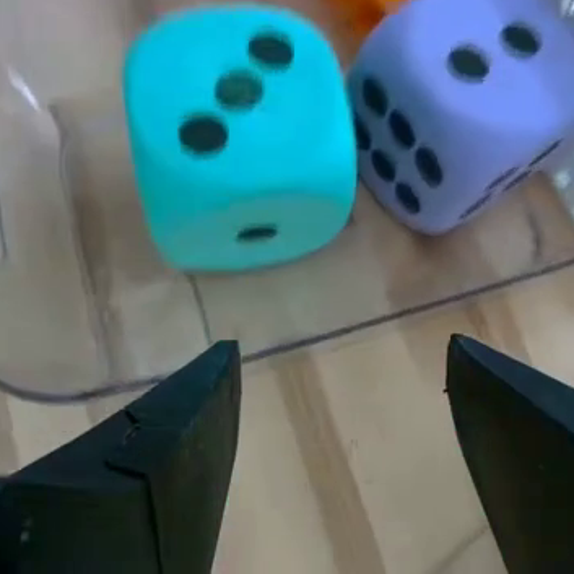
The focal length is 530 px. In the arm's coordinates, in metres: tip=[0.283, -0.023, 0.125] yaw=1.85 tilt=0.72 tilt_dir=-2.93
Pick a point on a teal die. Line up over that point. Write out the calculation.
Teal die: at (239, 124)
Spot straight below the gripper: (313, 429)
Gap right in the image: about -0.030 m
Gap up in the image: about 0.094 m
Image right, in the arm's axes = (cos(yaw), sin(yaw)) = (cos(1.85), sin(1.85)) = (-0.276, 0.961)
Image up, in the arm's axes = (-sin(yaw), cos(yaw)) = (-0.961, -0.276)
Move = gap right * image right + gap up * image up = -0.030 * (-0.276, 0.961) + 0.094 * (-0.961, -0.276) = (-0.082, -0.055) m
New position = tip + move = (0.283, -0.023) + (-0.082, -0.055) = (0.201, -0.078) m
Distance to move = sqrt((-0.082)^2 + (-0.055)^2) = 0.099 m
Lined up before moving (within 0.02 m)? 0.099 >= 0.02, so no
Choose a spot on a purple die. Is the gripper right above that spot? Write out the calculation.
Purple die: at (475, 86)
Spot straight below the gripper: (313, 429)
Gap right in the image: about 0.057 m
Gap up in the image: about 0.118 m
Image right, in the arm's axes = (cos(yaw), sin(yaw)) = (cos(1.85), sin(1.85)) = (-0.276, 0.961)
Image up, in the arm's axes = (-sin(yaw), cos(yaw)) = (-0.961, -0.276)
Move = gap right * image right + gap up * image up = 0.057 * (-0.276, 0.961) + 0.118 * (-0.961, -0.276) = (-0.129, 0.022) m
New position = tip + move = (0.283, -0.023) + (-0.129, 0.022) = (0.154, -0.001) m
Distance to move = sqrt((-0.129)^2 + 0.022^2) = 0.131 m
Lined up (within 0.02 m)? 0.131 >= 0.02, so no
